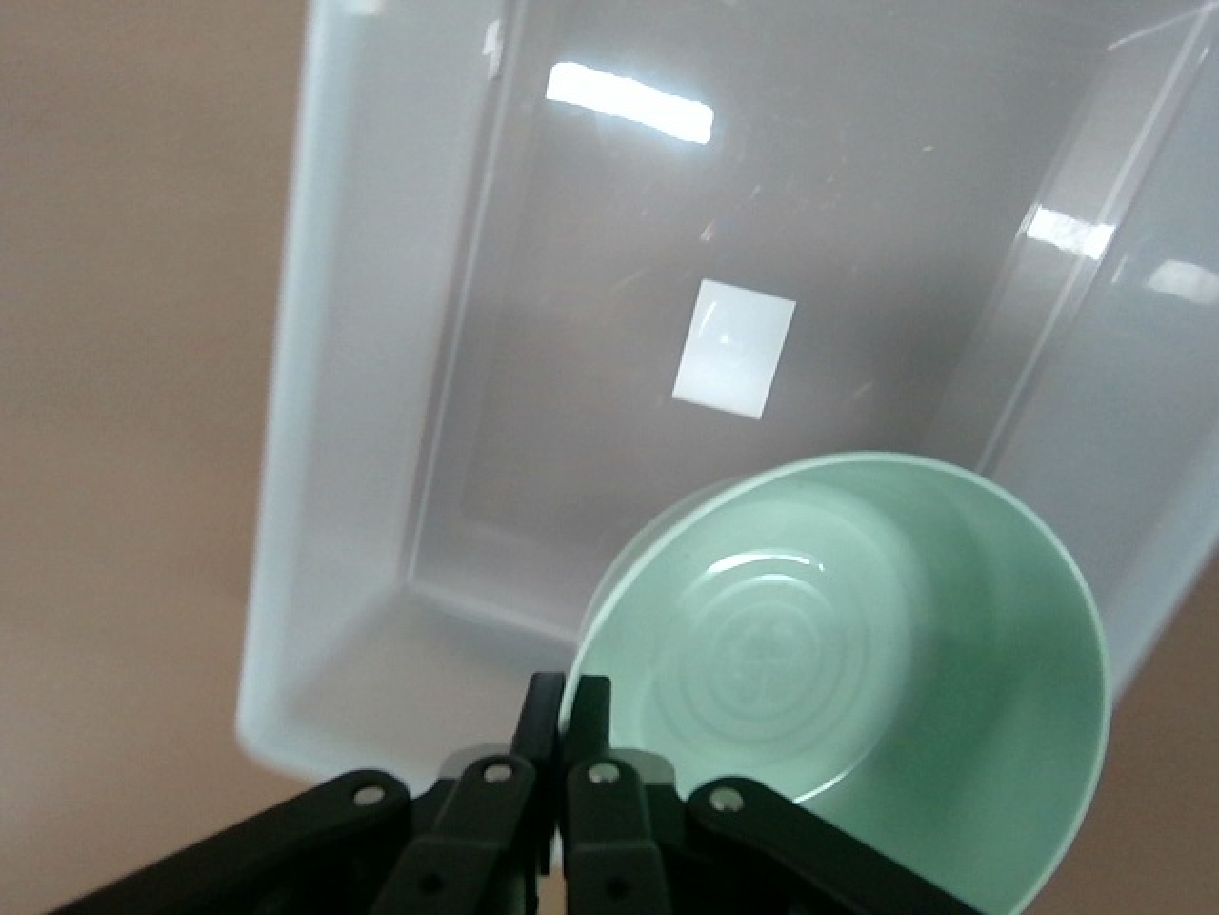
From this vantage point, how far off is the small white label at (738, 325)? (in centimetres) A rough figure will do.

Roughly 28 cm from the viewpoint.

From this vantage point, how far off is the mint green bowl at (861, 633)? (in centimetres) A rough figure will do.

Roughly 20 cm from the viewpoint.

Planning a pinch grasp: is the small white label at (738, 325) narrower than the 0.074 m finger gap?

Yes.

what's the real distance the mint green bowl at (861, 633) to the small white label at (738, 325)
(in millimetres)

It comes to 126 mm.

